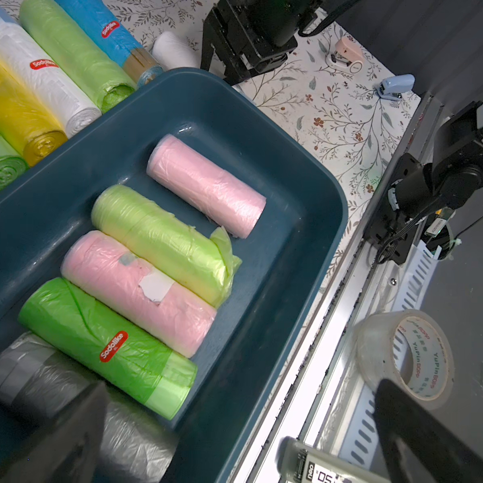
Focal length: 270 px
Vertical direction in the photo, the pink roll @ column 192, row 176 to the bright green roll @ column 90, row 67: up.
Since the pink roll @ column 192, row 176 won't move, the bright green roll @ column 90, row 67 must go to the right in the image to meet it.
